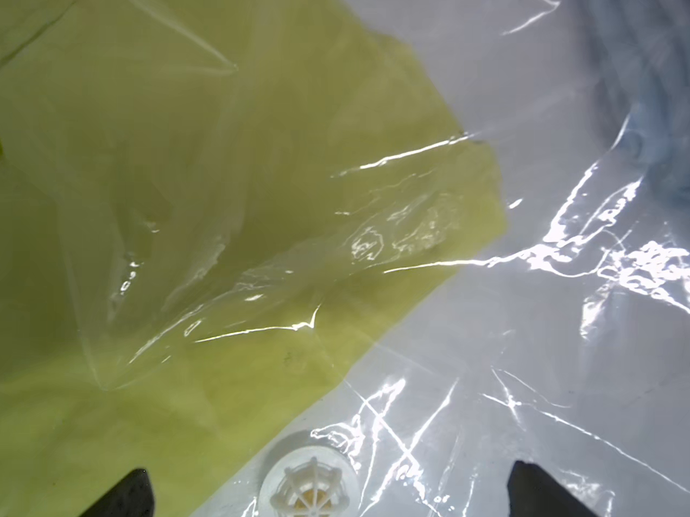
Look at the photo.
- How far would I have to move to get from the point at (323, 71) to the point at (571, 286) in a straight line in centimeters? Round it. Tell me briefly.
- ~19 cm
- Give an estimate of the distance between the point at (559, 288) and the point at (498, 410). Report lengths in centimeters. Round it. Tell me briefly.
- Straight line: 8 cm.
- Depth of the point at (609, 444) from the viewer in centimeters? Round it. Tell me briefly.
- 24 cm or so.
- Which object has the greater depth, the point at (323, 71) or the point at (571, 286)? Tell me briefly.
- the point at (571, 286)
